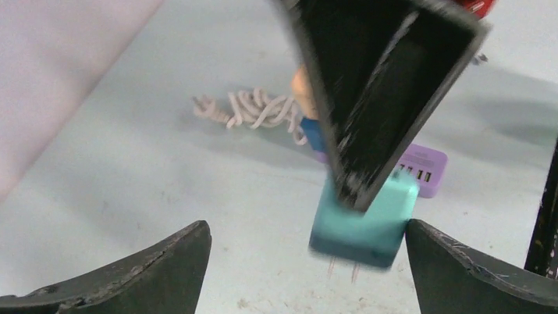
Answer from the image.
the purple power strip @ (424, 160) distance from fingertips: 279 millimeters
